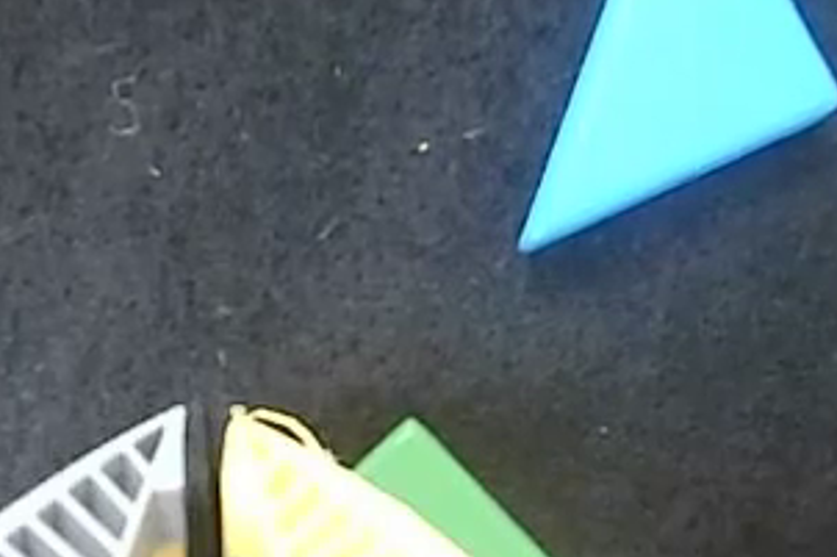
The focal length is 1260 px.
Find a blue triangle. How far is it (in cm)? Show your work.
Pixel: (705, 70)
Edge pixels: (597, 29), (827, 112)
Apparent size = √((827 − 597)² + (112 − 29)²) = 245 px
True size ≈ 2.3 cm
Distance from the camera = focal length × true size / apparent size = 1260 × 2.3 / 245 = 11.8 cm
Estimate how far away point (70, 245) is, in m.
0.136
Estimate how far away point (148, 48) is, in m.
0.137
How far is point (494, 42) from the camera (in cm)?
13.4
